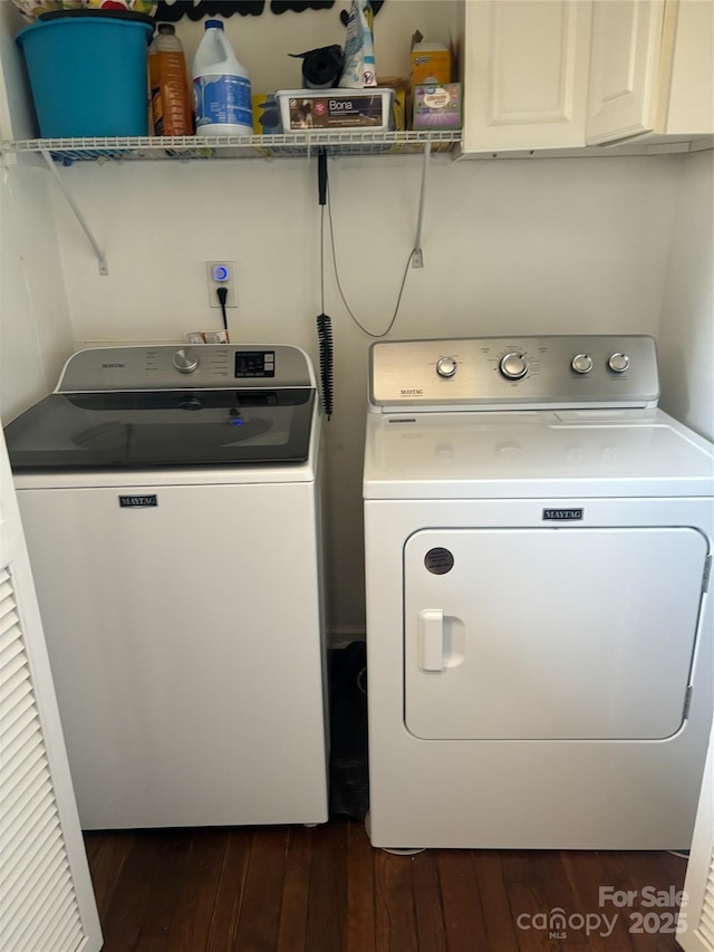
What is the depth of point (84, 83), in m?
1.67
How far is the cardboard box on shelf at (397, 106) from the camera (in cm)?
181.8
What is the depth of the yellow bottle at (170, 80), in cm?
176.2
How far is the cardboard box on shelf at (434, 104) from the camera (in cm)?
168.3
